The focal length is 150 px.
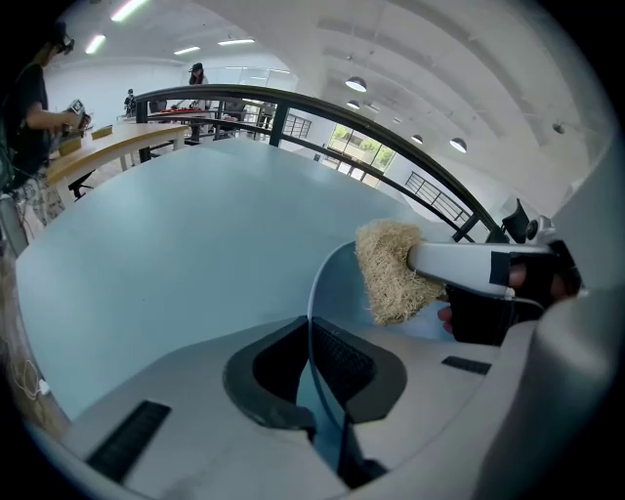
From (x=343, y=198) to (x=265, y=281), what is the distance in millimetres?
301

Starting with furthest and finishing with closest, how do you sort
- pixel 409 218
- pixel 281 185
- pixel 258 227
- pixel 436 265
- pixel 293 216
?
pixel 409 218, pixel 281 185, pixel 293 216, pixel 258 227, pixel 436 265

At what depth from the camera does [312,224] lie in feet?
0.776

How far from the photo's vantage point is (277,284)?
0.144 meters

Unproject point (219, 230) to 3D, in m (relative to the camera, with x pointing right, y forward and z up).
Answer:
(-0.112, 0.164, 0.016)

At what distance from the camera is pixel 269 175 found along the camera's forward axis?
31.9 centimetres

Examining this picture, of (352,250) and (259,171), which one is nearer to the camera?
(352,250)

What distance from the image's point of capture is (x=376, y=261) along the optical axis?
0.130m

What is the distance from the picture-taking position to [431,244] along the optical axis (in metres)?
0.097

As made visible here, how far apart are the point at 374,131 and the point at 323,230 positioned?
0.698 m

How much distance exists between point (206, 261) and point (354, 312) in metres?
0.166

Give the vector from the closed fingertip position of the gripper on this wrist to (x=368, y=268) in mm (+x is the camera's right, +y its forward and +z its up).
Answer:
(49, 25, 29)

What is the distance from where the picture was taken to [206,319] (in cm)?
9.7

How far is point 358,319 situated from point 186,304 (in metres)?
0.169

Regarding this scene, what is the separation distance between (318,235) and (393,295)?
0.447ft

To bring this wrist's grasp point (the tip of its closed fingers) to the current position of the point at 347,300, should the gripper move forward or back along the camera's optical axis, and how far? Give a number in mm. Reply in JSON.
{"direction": "forward", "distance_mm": 38}

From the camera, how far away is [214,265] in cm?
13.2

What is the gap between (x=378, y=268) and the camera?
12.9cm

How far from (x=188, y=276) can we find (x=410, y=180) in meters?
7.195

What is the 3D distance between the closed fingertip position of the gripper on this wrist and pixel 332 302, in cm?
3.4

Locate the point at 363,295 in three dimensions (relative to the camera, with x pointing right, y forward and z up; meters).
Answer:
(0.062, 0.156, -0.060)

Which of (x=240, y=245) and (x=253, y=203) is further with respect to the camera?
(x=253, y=203)

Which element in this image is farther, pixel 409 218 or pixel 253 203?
pixel 409 218

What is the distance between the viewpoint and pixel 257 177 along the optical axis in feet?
0.968

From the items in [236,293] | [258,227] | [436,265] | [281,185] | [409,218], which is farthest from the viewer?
[409,218]

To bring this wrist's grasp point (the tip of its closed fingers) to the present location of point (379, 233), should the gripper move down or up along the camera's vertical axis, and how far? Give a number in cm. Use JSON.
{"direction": "up", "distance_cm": 6.3}

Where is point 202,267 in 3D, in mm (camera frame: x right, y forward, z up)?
(-107, 126, -24)
